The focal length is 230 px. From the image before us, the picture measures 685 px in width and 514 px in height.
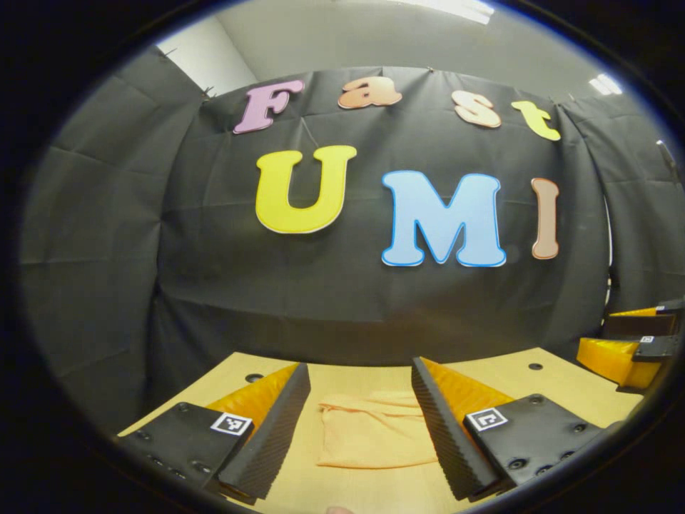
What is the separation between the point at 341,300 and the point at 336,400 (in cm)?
32.2

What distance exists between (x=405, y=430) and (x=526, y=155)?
108.9cm

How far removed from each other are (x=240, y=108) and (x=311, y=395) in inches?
49.88

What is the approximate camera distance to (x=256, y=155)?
0.720 meters

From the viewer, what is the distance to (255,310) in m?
0.691

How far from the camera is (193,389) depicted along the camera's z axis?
41.4 centimetres

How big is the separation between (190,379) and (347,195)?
1.108 m

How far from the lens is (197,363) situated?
724 millimetres

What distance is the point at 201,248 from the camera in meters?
0.718

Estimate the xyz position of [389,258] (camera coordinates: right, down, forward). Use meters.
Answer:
(0.135, 0.005, 0.641)

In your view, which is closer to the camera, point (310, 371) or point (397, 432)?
point (397, 432)

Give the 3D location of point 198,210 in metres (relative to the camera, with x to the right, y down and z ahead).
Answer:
(-0.548, -0.200, 0.728)

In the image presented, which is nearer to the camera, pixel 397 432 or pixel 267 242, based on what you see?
pixel 397 432

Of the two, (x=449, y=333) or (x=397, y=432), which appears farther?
(x=449, y=333)

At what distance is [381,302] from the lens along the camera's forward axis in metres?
0.647

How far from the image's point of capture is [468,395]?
7.6 centimetres

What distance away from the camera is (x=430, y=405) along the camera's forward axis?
0.082m

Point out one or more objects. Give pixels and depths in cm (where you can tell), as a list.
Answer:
- wooden table (544,378)
- pale orange shirt (373,432): 33.6 cm
